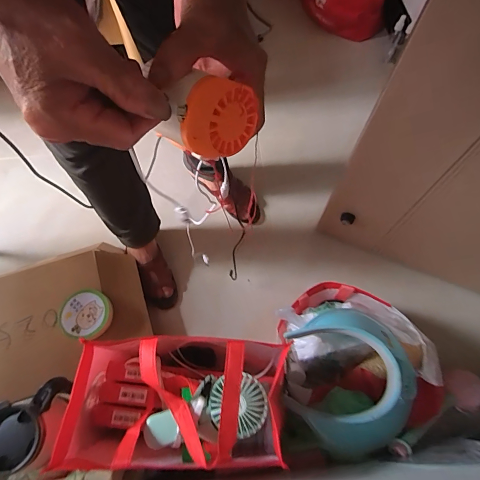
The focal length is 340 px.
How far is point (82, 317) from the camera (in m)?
0.656
